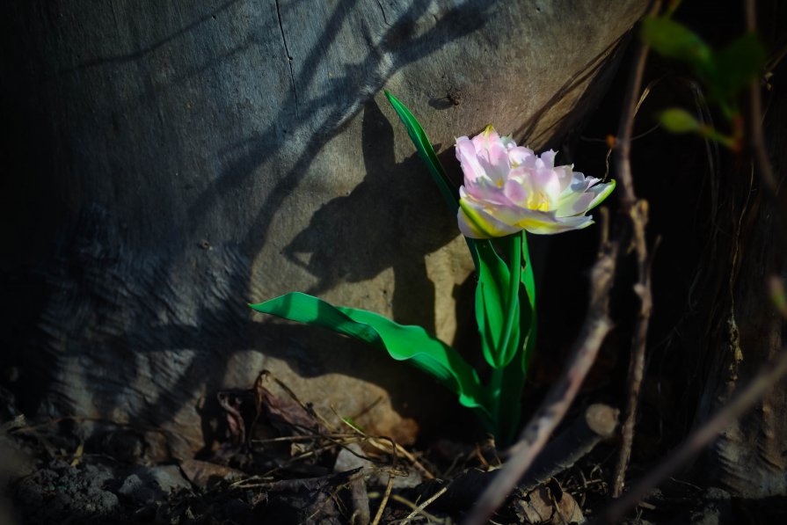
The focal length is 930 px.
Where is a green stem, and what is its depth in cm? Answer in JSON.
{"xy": [512, 292], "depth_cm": 59.0}
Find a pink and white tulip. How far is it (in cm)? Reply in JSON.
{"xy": [520, 190], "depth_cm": 52.7}
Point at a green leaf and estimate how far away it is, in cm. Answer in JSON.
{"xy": [388, 342], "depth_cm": 61.2}
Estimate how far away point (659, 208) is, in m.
0.733
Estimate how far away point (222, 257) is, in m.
0.632
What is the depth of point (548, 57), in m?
0.575
